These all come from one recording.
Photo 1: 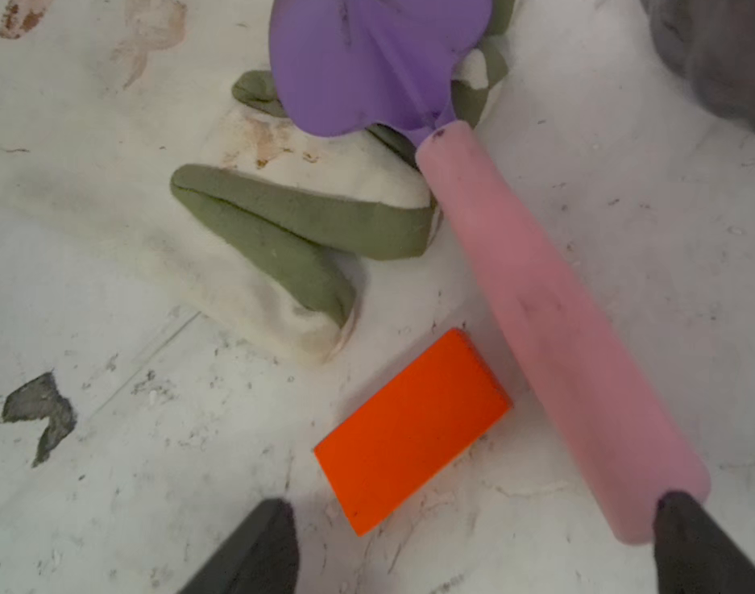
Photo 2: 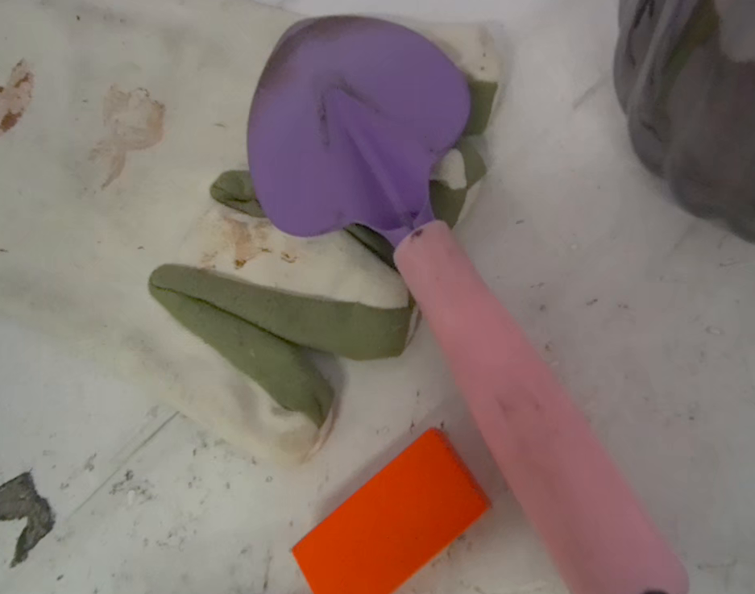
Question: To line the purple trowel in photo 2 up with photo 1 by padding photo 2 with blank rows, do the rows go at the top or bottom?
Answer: Bottom.

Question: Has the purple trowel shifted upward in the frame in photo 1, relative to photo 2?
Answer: Yes.

